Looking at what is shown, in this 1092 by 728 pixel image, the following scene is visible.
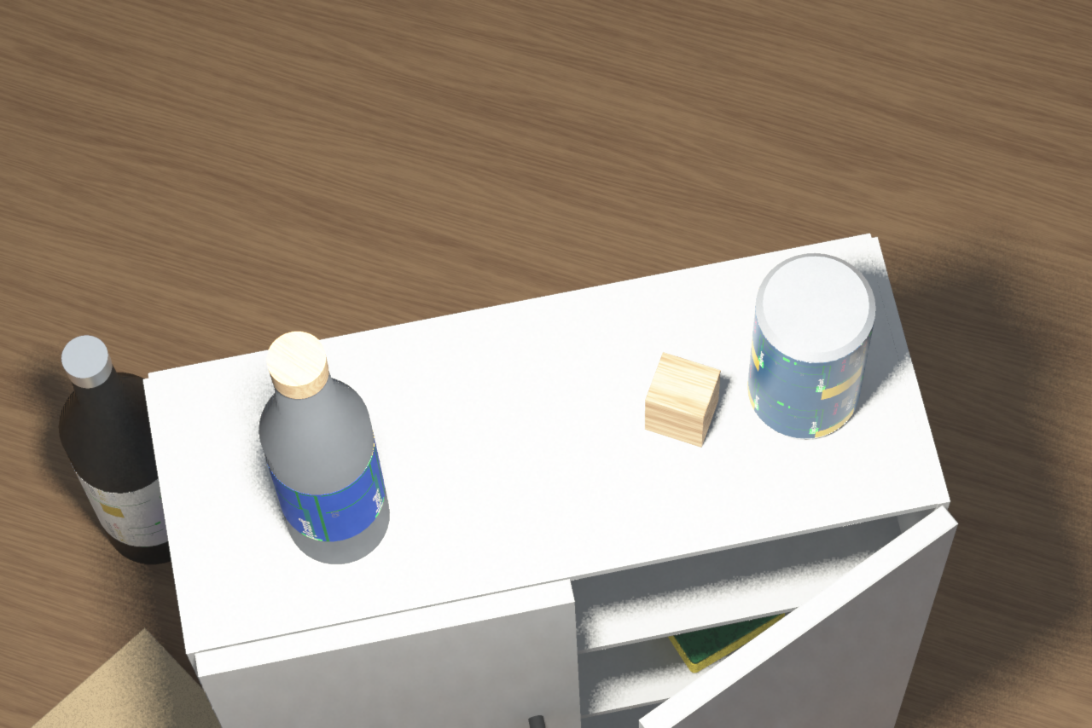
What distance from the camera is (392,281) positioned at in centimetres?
219.4

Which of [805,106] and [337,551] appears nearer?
[337,551]

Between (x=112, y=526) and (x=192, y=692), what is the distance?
13.2 centimetres

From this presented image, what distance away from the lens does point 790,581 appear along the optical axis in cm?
178.1

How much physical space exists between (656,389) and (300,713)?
30.3cm

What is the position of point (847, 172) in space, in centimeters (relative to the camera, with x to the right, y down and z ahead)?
(23.5, -14.9, 222.1)

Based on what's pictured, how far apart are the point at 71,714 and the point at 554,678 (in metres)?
0.446

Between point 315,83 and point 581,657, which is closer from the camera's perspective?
point 581,657

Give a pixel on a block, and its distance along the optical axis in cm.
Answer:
(682, 399), 162.6 cm

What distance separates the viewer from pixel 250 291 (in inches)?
86.36

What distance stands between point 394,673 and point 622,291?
26.4cm

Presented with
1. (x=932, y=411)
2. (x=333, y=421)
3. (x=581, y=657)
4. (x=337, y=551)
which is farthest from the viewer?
(x=932, y=411)

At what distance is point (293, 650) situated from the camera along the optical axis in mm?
1622

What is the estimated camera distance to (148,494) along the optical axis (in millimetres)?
1983

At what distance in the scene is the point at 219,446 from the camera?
65.84 inches

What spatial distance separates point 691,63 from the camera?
2.262 meters

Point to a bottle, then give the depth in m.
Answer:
(113, 451), 1.922 m

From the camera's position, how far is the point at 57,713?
203.6cm

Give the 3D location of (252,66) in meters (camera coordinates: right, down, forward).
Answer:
(-0.234, -0.237, 2.271)
